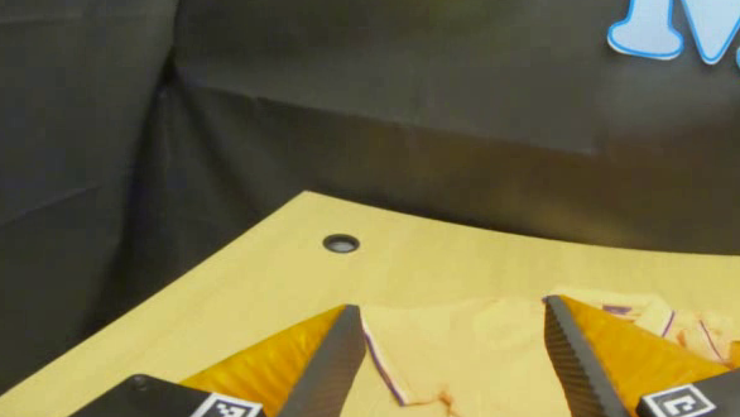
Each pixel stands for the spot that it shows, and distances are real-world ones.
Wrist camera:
How far is the spot at pixel x=452, y=364 located from the spot at pixel x=678, y=334? Round it.
Answer:
12 inches
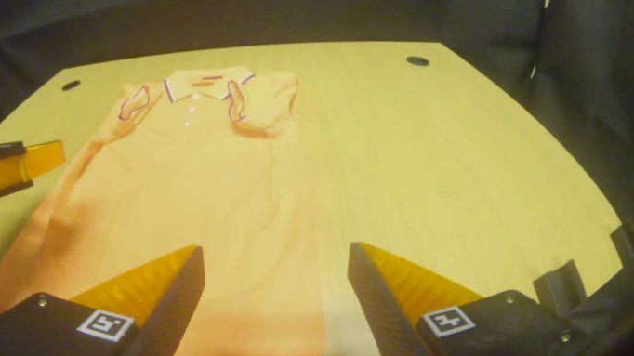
How far is the spot at pixel x=77, y=185 located from the spot at pixel x=91, y=257? Round it.
Answer:
5 inches
